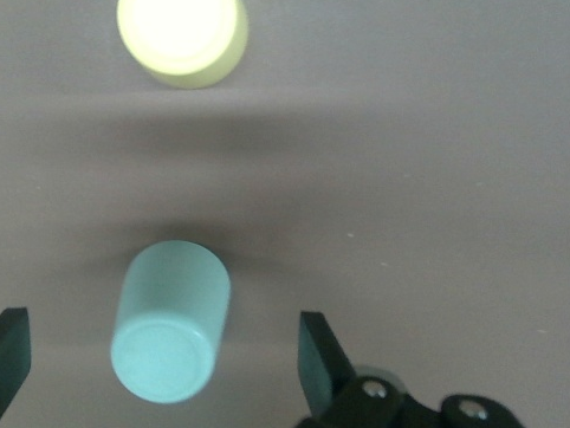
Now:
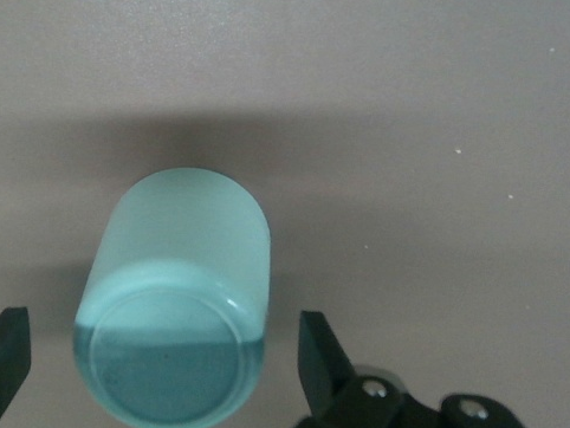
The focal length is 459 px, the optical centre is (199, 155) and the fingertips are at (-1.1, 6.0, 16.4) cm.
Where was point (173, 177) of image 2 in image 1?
[167, 248]
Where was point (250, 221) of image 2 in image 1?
[213, 279]
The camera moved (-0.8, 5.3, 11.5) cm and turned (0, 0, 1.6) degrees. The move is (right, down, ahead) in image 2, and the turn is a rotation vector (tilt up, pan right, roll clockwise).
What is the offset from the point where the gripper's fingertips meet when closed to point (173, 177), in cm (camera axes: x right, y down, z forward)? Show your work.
Match in image 1: (167, 248)
Lens distortion: small
Corrected for the turn = (167, 248) rotated by (0, 0, -1.6) degrees = (170, 249)
Disparity in y = 249 - 177 = 72 px
Pixels from centre = 249 - 155 = 94 px
Depth = (focal length * move down - pixels from centre * move ahead) / disparity = (459 * 5.3 - 94 * 11.5) / 72 = (2432.7 - 1081) / 72 = 1351.7 / 72 = 18.8 cm
Right of the camera = (x - centre x) * depth / focal length = (173 - 199) * 18.8 / 459 = -1.1 cm
Down from the camera = (y - centre y) * depth / focal length = (177 - 155) * 18.8 / 459 = 0.9 cm
Offset = (right, down, depth) - fingertips = (-1.1, 0.9, 18.8) - (-1.1, 6.0, 16.4) = (0.0, -5.1, 2.4) cm
Would the fingertips close on that exact spot? no
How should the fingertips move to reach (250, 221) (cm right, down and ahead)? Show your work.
Match in image 1: (213, 279)
Lens distortion: small
Corrected for the turn = (213, 279) rotated by (0, 0, -1.6) degrees = (216, 279)
Disparity in y = 279 - 221 = 58 px
Pixels from centre = 279 - 155 = 124 px
Depth = (focal length * move down - pixels from centre * move ahead) / disparity = (459 * 5.3 - 124 * 11.5) / 58 = (2432.7 - 1426) / 58 = 1006.7 / 58 = 17.4 cm
Right of the camera = (x - centre x) * depth / focal length = (250 - 199) * 17.4 / 459 = 1.9 cm
Down from the camera = (y - centre y) * depth / focal length = (221 - 155) * 17.4 / 459 = 2.5 cm
Offset = (right, down, depth) - fingertips = (1.9, 2.5, 17.4) - (-1.1, 6.0, 16.4) = (3.0, -3.5, 1.0) cm
Would the fingertips close on that exact spot? no
